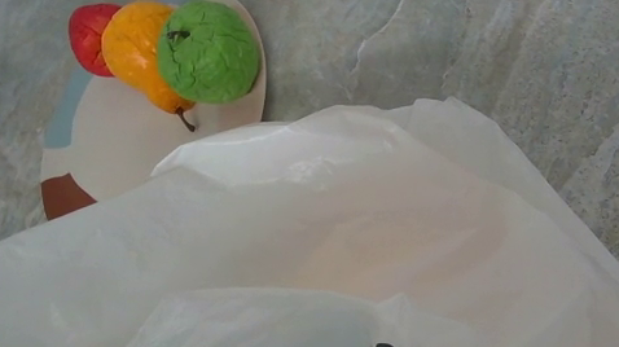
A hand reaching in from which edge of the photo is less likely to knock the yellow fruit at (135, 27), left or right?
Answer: right
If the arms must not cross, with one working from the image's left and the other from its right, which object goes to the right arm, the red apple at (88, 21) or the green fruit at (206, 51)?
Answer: the green fruit
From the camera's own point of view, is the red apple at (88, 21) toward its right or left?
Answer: left
